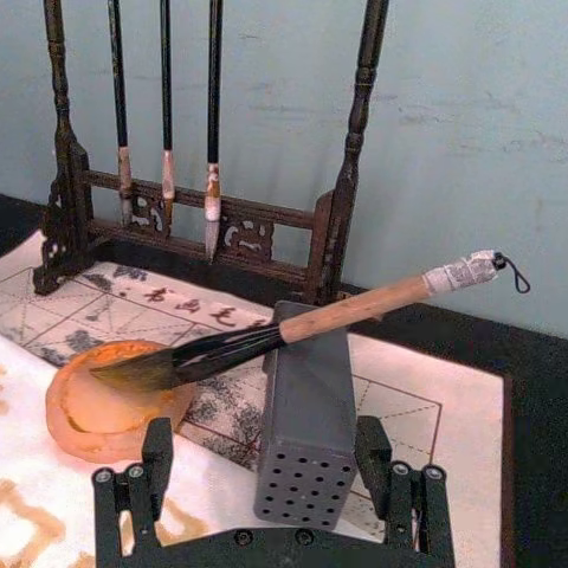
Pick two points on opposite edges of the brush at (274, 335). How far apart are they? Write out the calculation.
Real span ~ 24.1 cm
Edges: (111, 385), (506, 265)
Apparent span = sqrt((506 - 111)**2 + (385 - 265)**2) = 413 px
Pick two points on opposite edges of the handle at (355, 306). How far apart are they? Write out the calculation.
Real span ~ 11.1 cm
Edges: (281, 330), (494, 263)
Apparent span = sqrt((494 - 281)**2 + (330 - 263)**2) = 223 px
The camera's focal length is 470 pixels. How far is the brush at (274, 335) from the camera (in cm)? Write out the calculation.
Distance from the camera = focal length * real span / apparent span = 470 * 24.1 / 413 = 27.4 cm
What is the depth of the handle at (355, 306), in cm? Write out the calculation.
Distance from the camera = focal length * real span / apparent span = 470 * 11.1 / 223 = 23.4 cm
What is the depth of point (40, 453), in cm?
27.3
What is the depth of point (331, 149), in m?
0.435
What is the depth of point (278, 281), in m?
0.465
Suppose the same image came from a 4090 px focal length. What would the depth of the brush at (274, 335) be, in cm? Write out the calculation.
Distance from the camera = focal length * real span / apparent span = 4090 * 24.1 / 413 = 238.7 cm
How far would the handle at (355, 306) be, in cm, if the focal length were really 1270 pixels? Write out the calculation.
Distance from the camera = focal length * real span / apparent span = 1270 * 11.1 / 223 = 63.2 cm
